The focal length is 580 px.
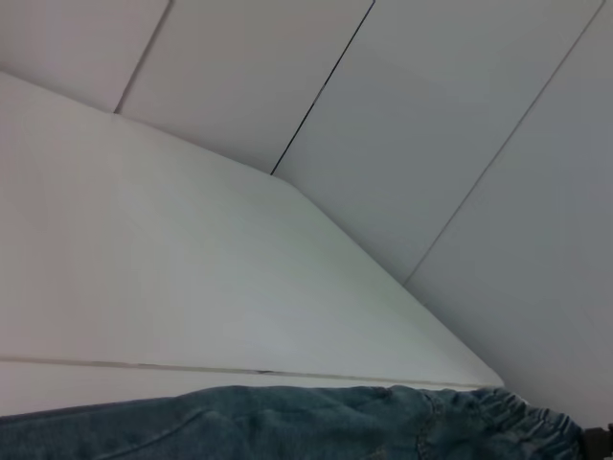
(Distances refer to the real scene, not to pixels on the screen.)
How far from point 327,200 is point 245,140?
186 millimetres

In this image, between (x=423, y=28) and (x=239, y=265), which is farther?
(x=423, y=28)

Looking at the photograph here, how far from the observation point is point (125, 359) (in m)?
0.378

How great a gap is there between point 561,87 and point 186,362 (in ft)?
2.313

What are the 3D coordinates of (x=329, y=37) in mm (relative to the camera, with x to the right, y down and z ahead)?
(51, -350, 1048)

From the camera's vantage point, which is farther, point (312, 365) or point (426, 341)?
point (426, 341)

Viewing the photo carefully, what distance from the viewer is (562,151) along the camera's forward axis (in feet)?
2.741

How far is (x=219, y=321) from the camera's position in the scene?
19.36 inches

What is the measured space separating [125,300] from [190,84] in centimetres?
55.9

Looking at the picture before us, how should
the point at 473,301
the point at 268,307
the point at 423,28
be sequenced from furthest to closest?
1. the point at 423,28
2. the point at 473,301
3. the point at 268,307

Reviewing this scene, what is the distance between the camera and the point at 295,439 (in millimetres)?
377

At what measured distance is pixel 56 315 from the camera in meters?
0.378

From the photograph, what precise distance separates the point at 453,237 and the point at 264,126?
0.396 metres

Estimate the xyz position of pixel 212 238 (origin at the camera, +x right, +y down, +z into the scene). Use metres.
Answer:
(-0.098, 0.005, 0.649)

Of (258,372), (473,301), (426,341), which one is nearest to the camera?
(258,372)

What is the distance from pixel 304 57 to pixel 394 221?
1.091ft

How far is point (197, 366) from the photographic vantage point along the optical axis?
41.6 cm

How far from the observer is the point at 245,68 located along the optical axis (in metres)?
0.972

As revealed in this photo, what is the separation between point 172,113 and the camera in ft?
3.041

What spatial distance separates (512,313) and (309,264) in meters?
0.305

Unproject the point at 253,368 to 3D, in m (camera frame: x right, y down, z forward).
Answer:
(-0.037, 0.105, 0.455)

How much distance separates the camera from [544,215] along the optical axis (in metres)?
0.833

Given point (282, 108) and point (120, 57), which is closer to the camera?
point (120, 57)
